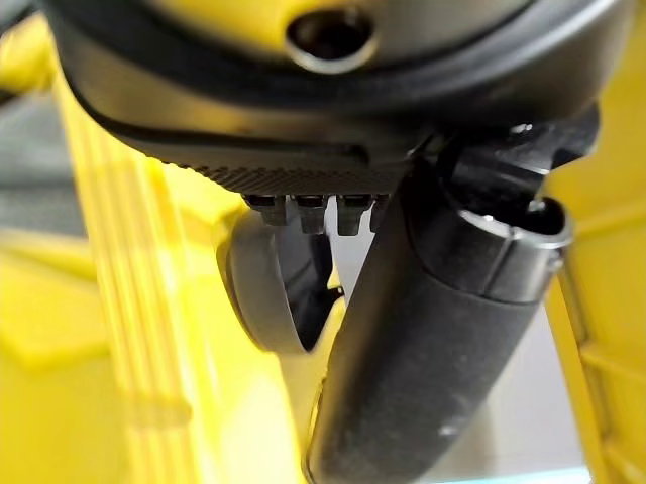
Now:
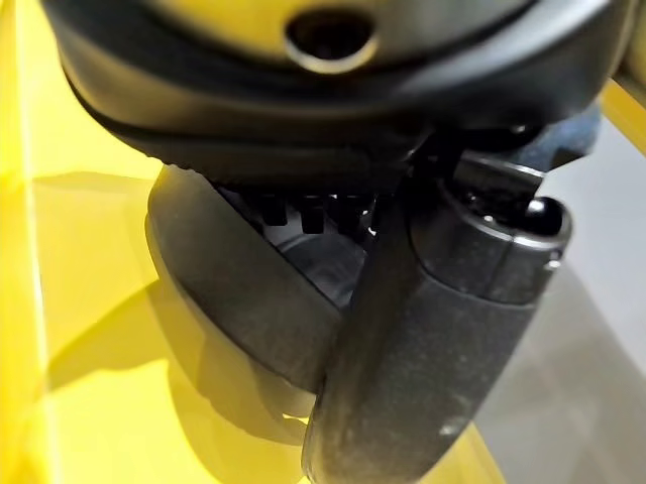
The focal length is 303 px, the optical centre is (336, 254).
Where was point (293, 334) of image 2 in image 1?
[287, 312]
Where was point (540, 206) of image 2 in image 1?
on the gripper
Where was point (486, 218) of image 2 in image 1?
on the gripper
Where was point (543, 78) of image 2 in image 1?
on the gripper
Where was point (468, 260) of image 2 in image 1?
on the gripper
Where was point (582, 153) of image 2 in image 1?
on the gripper
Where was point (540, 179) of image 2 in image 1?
on the gripper
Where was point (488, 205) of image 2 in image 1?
on the gripper
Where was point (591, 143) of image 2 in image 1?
on the gripper
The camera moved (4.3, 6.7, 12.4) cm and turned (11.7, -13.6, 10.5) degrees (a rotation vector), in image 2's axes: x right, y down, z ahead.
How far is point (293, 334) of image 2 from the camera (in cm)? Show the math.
Match in image 1: (287, 312)
Lens distortion: small
Corrected for the turn = (287, 312) rotated by (-11.7, 13.6, -10.5) degrees = (376, 381)
Shift in x = 376 - 293 = 83 px
Pixels from centre = 376 - 336 = 40 px
Depth = (focal length * move right - pixels from centre * move ahead) / shift = (303 * 4.3 - 40 * 12.4) / 83 = (1302.9 - 496) / 83 = 806.9 / 83 = 9.7 cm
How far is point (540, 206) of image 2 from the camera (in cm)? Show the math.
Match in image 1: it moves with the camera, so can't triangulate
Estimated depth ~ 5.5 cm
